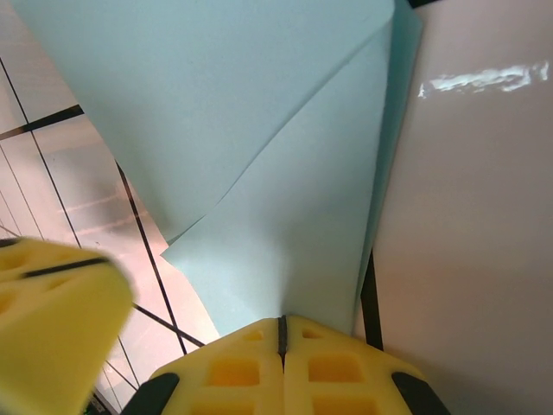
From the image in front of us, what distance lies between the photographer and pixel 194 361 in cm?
6.8

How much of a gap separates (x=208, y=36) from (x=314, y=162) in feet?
0.119

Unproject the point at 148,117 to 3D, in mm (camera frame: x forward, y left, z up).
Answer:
(101, 38, 28)

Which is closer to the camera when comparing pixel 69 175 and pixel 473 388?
pixel 473 388

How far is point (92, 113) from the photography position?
127 millimetres

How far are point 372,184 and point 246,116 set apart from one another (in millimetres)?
32

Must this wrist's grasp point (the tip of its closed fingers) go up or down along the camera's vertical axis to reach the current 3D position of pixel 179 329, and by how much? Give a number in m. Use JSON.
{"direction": "down", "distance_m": 0.019}

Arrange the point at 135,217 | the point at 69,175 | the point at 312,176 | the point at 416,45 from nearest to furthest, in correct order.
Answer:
1. the point at 416,45
2. the point at 312,176
3. the point at 135,217
4. the point at 69,175

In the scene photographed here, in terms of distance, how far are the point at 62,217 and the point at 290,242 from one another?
0.629ft

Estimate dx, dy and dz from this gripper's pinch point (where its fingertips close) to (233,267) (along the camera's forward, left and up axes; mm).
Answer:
(8, 15, 18)

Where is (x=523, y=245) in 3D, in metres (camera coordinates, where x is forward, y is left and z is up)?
(0.049, -0.035, -0.005)

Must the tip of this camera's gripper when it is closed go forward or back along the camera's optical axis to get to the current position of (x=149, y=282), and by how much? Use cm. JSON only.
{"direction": "forward", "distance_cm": 6.1}

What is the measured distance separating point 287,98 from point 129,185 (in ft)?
0.286

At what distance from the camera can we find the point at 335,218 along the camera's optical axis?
0.228ft

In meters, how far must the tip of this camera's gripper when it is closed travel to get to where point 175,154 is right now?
0.060

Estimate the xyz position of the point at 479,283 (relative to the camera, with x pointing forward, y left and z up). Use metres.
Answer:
(0.055, -0.033, -0.012)

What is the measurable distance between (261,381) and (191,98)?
0.066 m

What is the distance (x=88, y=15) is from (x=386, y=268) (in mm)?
111

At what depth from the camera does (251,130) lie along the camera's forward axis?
7.6 centimetres

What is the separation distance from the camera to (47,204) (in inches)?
9.00

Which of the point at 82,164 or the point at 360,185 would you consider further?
the point at 82,164

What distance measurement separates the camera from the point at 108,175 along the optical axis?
0.140 meters

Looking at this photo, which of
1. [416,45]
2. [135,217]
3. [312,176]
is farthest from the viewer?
[135,217]

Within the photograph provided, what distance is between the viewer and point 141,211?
0.433 feet

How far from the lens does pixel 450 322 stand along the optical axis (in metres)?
0.061

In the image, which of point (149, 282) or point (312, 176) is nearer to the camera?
point (312, 176)

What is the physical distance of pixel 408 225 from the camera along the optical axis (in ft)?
0.195
